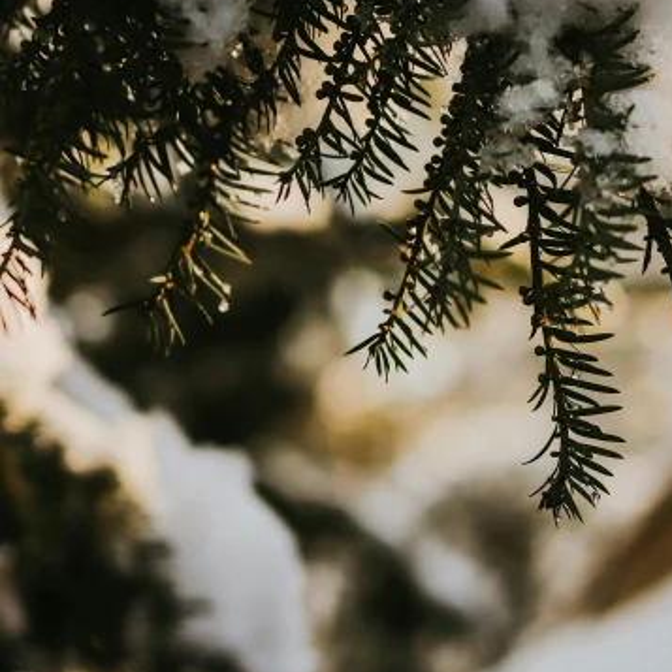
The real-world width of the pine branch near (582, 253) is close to 3 centimetres.
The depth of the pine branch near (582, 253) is 41 centimetres.
